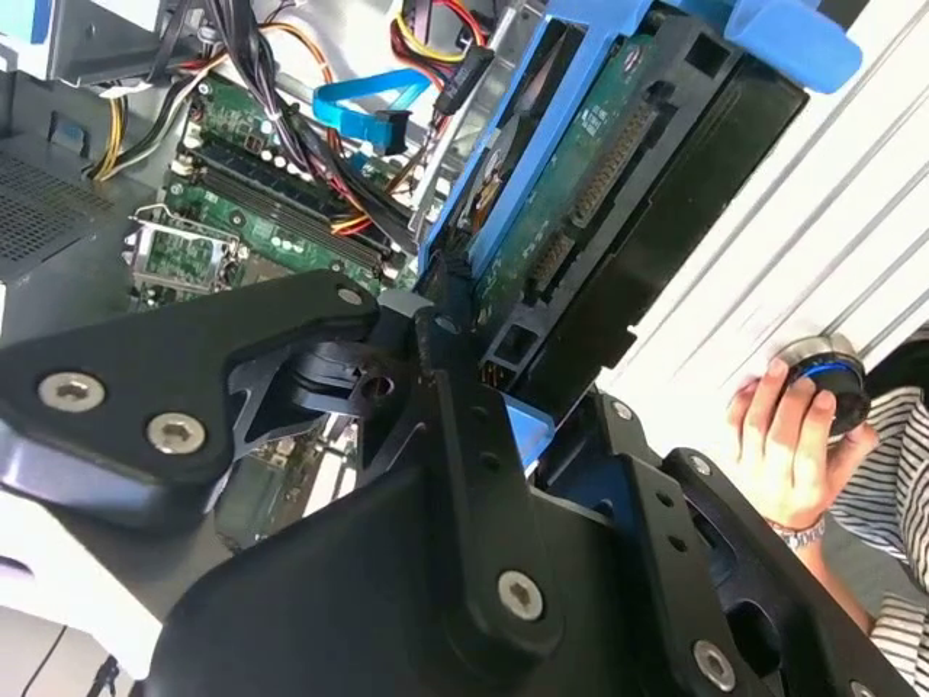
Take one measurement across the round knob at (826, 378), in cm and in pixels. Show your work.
True size ≈ 7.4 cm
Edge pixels: (804, 339), (854, 425)
Size in the image = sqrt((854 - 804)^2 + (425 - 339)^2) = 99 px
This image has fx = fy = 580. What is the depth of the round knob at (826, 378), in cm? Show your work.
Distance from the camera = focal length * true size / size in the image = 580 * 7.4 / 99 = 43.4 cm
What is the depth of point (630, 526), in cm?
8.5
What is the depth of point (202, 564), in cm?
6.4
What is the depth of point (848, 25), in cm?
19.3
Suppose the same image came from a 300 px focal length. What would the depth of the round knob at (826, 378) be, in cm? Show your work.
Distance from the camera = focal length * true size / size in the image = 300 * 7.4 / 99 = 22.4 cm
